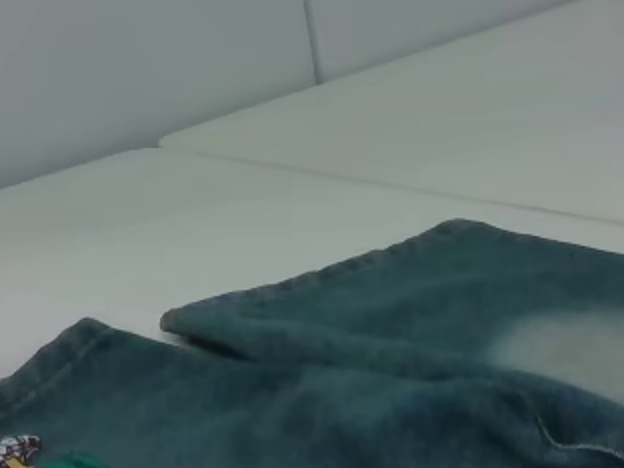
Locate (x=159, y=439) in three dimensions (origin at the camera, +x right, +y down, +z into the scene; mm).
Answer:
(-60, 80, 477)

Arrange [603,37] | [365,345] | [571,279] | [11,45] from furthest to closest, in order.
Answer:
[603,37]
[11,45]
[571,279]
[365,345]

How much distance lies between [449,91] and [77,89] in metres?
0.306

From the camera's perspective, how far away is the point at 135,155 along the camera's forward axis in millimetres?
970

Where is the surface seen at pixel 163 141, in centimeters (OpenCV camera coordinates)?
(-12.4, -7.7, 100.0)

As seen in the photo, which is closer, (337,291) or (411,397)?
(411,397)

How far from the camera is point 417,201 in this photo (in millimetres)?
731

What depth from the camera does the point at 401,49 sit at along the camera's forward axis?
1158 mm

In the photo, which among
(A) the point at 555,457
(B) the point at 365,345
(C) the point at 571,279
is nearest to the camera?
(A) the point at 555,457

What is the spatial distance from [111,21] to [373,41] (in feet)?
0.898

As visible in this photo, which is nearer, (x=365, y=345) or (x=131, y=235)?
(x=365, y=345)

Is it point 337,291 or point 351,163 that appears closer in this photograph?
point 337,291

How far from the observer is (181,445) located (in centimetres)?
46.8

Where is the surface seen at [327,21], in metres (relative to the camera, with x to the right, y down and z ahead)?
(0.014, -0.195, 1.102)

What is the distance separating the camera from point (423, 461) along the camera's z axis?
0.387 metres

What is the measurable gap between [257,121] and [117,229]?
0.868ft

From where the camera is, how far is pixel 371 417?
1.343ft

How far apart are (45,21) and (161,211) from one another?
0.237 metres

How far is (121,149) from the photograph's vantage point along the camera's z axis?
3.301 ft

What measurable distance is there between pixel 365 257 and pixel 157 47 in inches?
17.15

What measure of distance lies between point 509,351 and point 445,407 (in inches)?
4.94

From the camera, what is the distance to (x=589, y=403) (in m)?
0.379

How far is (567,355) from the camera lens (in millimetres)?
496
